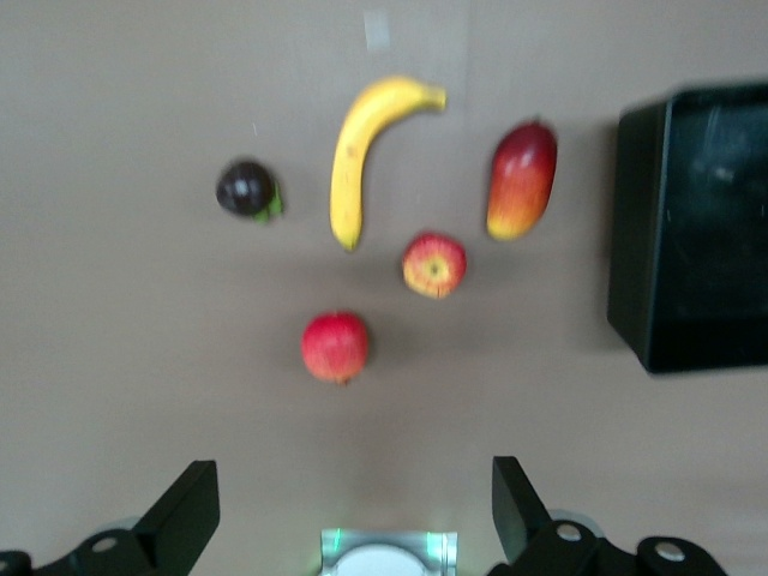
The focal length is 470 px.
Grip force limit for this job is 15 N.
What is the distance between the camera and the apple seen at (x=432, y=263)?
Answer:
47.7 cm
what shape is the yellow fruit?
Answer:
It's long and curved, like a crescent.
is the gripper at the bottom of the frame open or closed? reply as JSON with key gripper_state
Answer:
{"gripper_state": "open"}
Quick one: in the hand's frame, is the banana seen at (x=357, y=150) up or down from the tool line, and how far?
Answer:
up by 17.9 cm
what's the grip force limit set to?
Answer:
The grip force limit is 15 N.
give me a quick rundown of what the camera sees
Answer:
Some fruit, including a banana, a mango and red apples, plus a small dark round item with green at its edge, lie on a plain light surface with a black bin on the right and gripper parts along the bottom edge.
